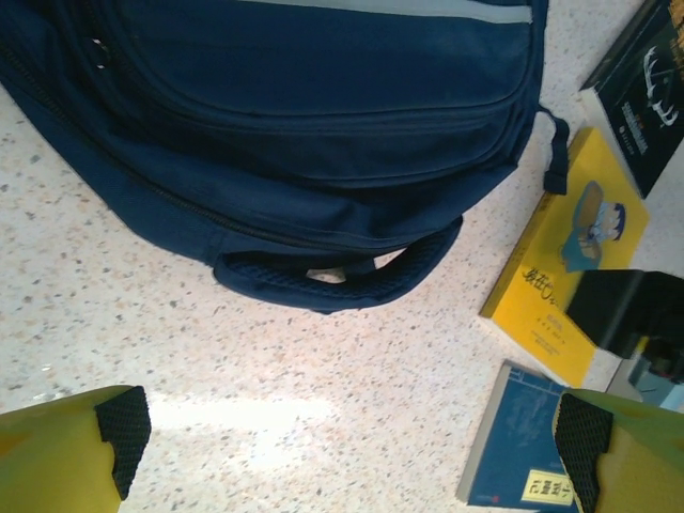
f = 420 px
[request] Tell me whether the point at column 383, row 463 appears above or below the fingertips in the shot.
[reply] below
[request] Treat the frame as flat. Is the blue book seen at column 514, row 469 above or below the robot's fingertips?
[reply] below
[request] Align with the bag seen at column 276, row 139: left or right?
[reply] left
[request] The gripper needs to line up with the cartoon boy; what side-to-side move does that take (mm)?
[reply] right by 248
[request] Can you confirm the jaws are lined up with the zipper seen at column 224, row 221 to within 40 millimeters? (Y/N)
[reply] N
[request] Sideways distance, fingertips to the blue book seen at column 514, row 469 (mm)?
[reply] right by 161
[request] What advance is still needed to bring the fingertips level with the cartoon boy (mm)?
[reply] 315
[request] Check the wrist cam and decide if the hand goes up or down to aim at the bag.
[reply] up
